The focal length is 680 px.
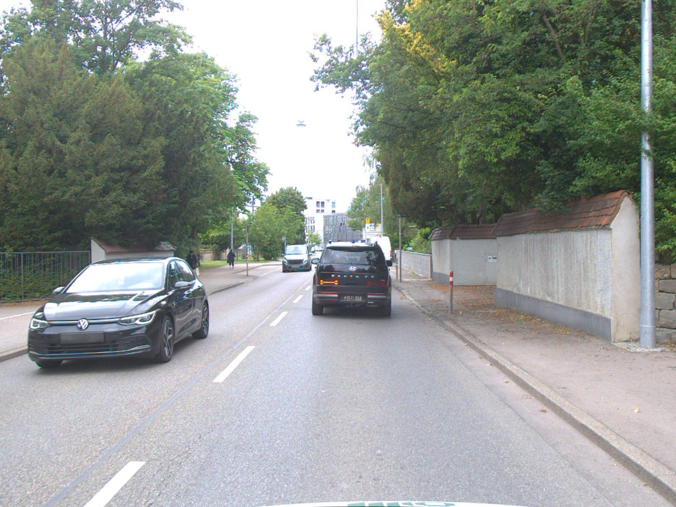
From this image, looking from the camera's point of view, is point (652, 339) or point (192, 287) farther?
point (192, 287)

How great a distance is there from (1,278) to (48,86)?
20.4ft

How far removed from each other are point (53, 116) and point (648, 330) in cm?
1928

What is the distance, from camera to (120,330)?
9.50 metres

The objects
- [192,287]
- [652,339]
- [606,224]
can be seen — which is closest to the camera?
[652,339]

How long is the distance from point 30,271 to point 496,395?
776 inches

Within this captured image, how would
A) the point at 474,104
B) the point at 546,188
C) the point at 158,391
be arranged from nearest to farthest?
the point at 158,391 → the point at 474,104 → the point at 546,188

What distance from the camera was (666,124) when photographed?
363 inches

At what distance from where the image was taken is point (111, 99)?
78.2ft

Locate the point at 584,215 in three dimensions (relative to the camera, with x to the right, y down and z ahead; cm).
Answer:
(422, -62, 1154)

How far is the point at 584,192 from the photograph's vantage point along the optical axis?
37.2ft

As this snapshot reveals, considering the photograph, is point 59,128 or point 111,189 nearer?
point 59,128

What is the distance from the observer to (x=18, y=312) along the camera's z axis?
18.6 metres

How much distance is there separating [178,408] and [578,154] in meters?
8.31

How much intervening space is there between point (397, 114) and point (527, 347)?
23.4ft

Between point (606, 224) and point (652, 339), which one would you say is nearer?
point (652, 339)

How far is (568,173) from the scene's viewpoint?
11879 mm

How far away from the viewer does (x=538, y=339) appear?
425 inches

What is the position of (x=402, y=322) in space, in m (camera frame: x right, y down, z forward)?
(1.42, 1.45, 14.97)

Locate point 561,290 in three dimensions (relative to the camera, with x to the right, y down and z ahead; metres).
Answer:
(4.25, 0.67, 12.79)

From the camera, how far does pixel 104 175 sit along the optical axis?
23.1 meters

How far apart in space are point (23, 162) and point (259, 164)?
38.8 m

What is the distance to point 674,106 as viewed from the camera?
9507mm
